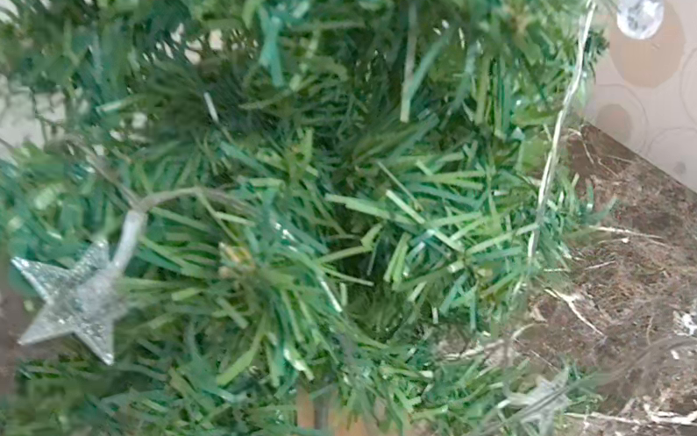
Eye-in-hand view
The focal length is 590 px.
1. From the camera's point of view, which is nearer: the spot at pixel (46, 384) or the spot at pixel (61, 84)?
spot at pixel (61, 84)
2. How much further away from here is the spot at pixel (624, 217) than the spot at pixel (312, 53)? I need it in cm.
45.1
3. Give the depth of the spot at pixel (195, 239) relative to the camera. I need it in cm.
16.8
